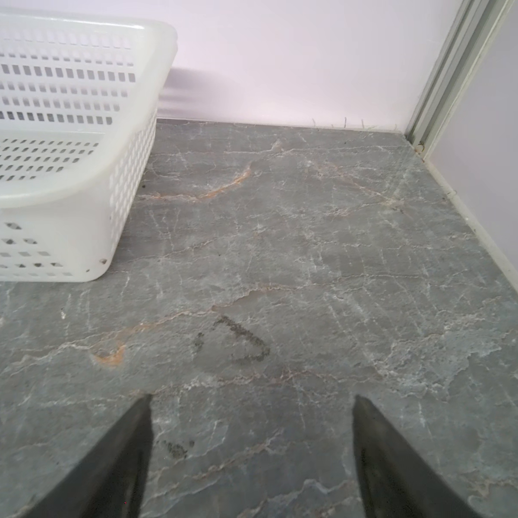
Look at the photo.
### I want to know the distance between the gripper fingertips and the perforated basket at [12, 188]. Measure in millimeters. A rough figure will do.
123 mm

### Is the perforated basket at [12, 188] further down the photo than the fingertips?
no

